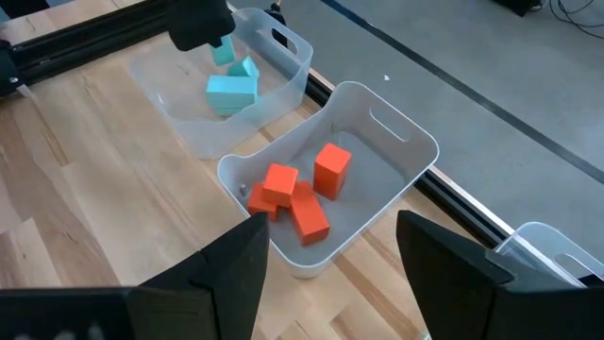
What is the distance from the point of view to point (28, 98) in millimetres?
436

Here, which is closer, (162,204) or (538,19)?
(162,204)

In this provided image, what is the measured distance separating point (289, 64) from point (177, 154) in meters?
0.21

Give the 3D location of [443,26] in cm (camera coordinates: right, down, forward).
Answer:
(95.9, -101.9, 215.0)

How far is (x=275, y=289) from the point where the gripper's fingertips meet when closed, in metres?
0.23

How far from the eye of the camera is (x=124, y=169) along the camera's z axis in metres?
0.38

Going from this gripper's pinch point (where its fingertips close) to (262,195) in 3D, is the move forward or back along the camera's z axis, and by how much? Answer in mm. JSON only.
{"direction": "forward", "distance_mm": 207}

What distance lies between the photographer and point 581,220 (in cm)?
135.1

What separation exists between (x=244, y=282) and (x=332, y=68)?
1896mm

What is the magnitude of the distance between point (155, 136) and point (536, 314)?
1.448 ft

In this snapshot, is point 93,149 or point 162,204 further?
point 93,149

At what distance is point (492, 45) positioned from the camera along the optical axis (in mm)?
2042

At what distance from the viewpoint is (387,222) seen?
1.168ft

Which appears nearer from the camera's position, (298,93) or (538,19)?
(298,93)

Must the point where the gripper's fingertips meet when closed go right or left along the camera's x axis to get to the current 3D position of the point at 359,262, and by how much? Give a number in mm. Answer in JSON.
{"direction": "right", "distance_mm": 45}

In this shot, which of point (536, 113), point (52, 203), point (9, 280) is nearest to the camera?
point (9, 280)

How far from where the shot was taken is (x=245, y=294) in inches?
3.09

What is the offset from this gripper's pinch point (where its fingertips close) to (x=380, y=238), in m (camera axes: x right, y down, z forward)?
(0.072, 0.058, 0.236)

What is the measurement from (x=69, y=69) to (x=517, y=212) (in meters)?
1.62

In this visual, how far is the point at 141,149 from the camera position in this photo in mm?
398

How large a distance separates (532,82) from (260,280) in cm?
231.6

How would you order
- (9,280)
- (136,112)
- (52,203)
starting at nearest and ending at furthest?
1. (9,280)
2. (52,203)
3. (136,112)

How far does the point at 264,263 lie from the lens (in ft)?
0.32

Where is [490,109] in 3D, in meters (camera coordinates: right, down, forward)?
(1.033, -0.349, 1.718)

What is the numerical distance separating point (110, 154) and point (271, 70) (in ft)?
0.86

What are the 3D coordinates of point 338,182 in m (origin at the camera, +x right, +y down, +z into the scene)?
(0.034, 0.013, 0.339)

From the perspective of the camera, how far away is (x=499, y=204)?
1.38m
